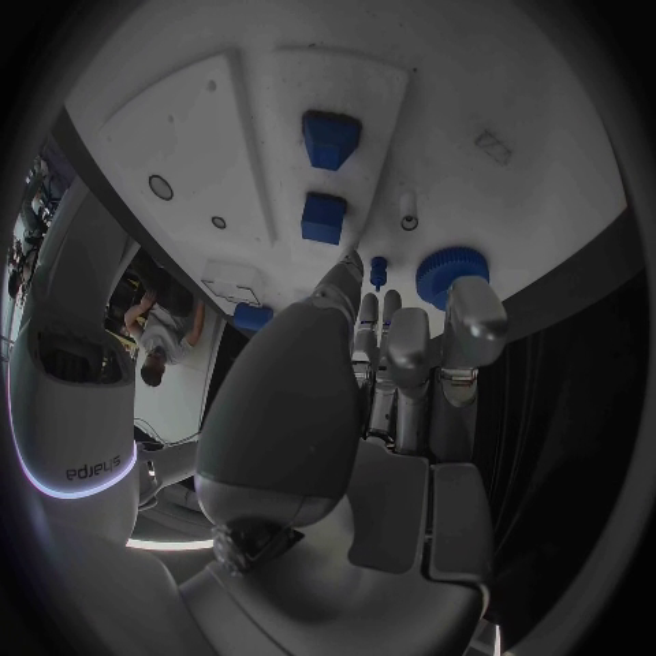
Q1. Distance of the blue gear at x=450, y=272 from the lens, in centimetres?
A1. Close to 12.1 centimetres.

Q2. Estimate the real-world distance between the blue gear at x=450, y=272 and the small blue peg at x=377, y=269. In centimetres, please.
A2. roughly 5.6 centimetres

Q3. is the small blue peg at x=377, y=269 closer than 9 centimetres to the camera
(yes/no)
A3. No

